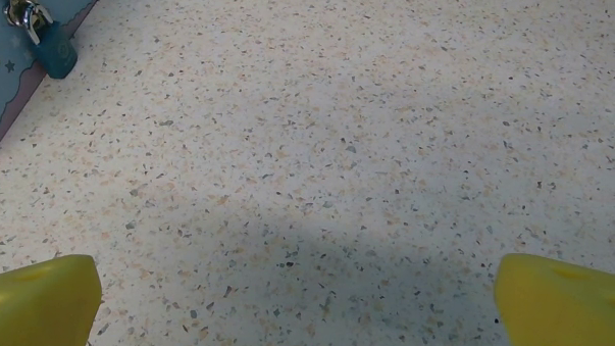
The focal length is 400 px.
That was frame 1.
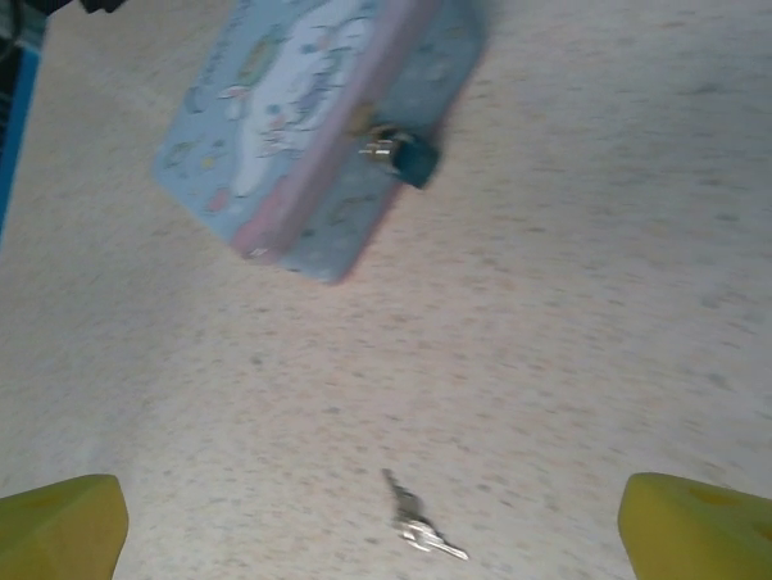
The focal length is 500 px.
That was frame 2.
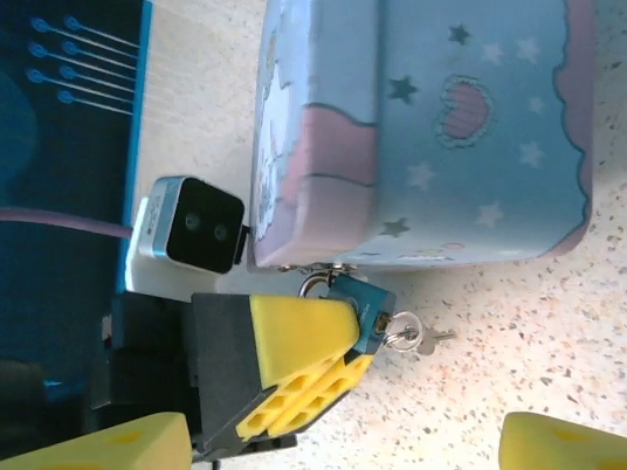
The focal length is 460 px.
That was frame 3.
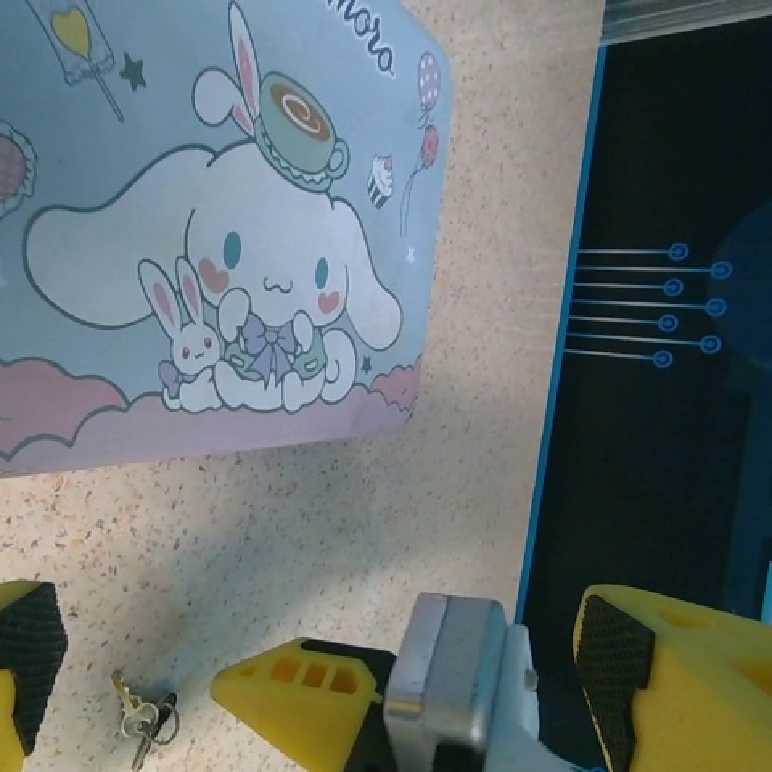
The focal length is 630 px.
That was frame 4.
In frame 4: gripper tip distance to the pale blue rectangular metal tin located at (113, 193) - 8.0 cm.
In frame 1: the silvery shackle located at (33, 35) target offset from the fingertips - Left by 14.3 cm; up by 2.1 cm; forward by 14.7 cm.
